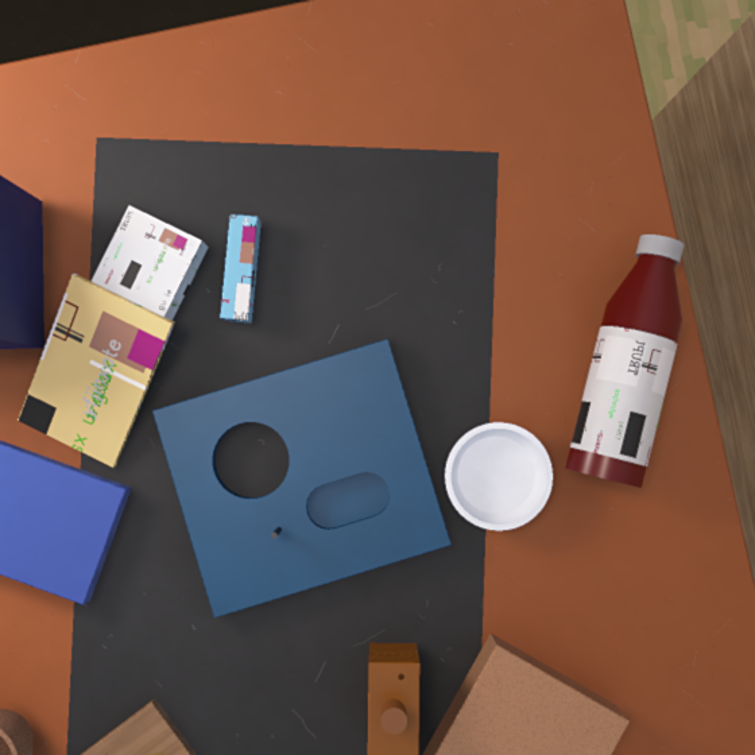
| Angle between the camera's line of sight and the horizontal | 88° |
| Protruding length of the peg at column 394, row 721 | 0.02 m |
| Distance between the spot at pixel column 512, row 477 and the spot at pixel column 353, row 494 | 0.11 m |
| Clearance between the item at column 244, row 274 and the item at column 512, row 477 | 0.17 m |
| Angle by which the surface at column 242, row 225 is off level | 0° |
